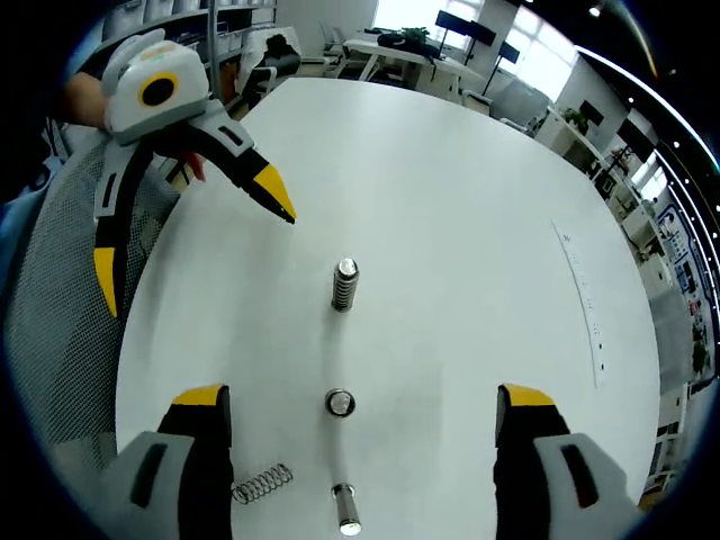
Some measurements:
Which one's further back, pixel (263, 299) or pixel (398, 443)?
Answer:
pixel (263, 299)
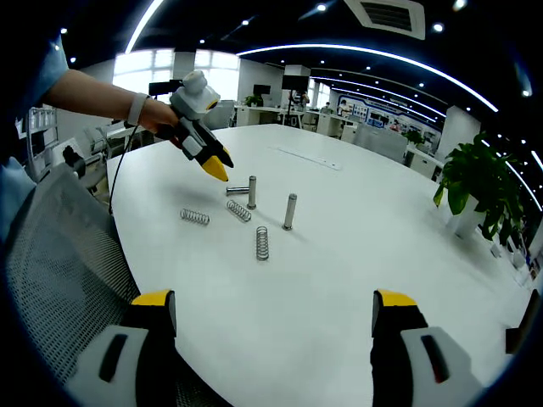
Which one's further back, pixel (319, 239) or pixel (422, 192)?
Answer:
pixel (422, 192)
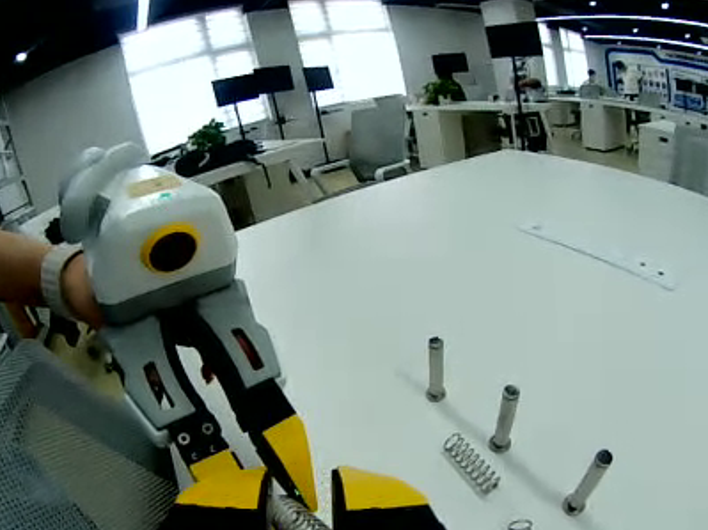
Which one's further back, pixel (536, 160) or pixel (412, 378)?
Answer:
pixel (536, 160)
